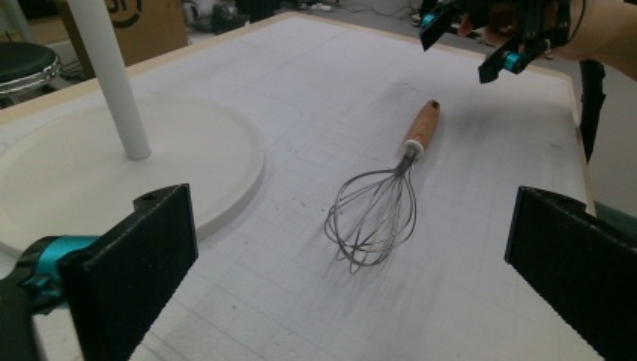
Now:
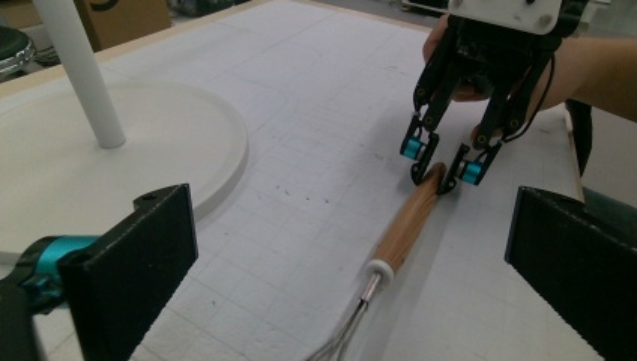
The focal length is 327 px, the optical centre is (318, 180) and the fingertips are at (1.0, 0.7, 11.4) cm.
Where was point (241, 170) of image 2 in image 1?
[259, 182]
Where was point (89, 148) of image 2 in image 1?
[117, 160]
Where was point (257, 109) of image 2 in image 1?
[274, 123]
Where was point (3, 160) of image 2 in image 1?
[41, 171]
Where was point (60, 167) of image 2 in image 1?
[92, 178]
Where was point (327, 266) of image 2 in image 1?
[343, 275]
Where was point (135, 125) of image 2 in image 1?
[160, 139]
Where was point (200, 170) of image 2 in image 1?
[220, 182]
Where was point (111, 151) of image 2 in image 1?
[138, 162]
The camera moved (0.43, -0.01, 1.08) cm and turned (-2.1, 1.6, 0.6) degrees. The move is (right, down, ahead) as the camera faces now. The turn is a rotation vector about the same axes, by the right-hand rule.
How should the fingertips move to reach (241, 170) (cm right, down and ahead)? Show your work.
Same point in image 1: (259, 182)
Lens distortion: small
With the camera's turn undone = (259, 182) rotated by (2.1, -1.6, -0.6) degrees = (249, 171)
Shift in x = 249 − 241 = 8 px, too small to triangulate
Depth by eye ≈ 25.6 cm
Right of the camera = (x − centre x) × depth / focal length = (241 − 318) × 25.6 / 327 = -6.0 cm
Down from the camera = (y − centre y) × depth / focal length = (170 − 180) × 25.6 / 327 = -0.8 cm
Offset = (right, down, depth) − fingertips = (-6.0, -0.8, 25.6) − (1.0, 0.7, 11.4) = (-7.0, -1.5, 14.2) cm
If I closed now, would that point be between the fingertips? no
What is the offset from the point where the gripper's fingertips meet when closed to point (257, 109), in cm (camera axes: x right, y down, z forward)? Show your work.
Same point in image 1: (274, 123)
Lens distortion: small
With the camera's turn undone = (274, 123) rotated by (2.1, -1.6, -0.6) degrees = (264, 111)
Shift in x = 264 − 257 = 7 px, too small to triangulate
Depth by eye ≈ 33.3 cm
Right of the camera = (x − centre x) × depth / focal length = (257 − 318) × 33.3 / 327 = -6.2 cm
Down from the camera = (y − centre y) × depth / focal length = (109 − 180) × 33.3 / 327 = -7.2 cm
Offset = (right, down, depth) − fingertips = (-6.2, -7.2, 33.3) − (1.0, 0.7, 11.4) = (-7.2, -7.9, 21.9) cm
If I closed now, would that point be between the fingertips? no
